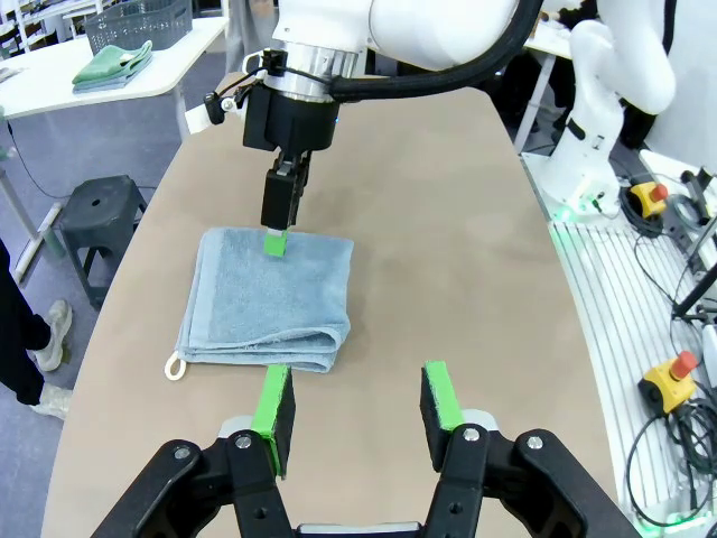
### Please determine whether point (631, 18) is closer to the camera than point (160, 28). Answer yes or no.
yes

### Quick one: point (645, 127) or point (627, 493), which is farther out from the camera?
point (645, 127)

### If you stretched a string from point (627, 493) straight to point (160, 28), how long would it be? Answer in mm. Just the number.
1483

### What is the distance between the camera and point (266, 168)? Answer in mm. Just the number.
603

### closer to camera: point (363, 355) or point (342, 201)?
point (363, 355)

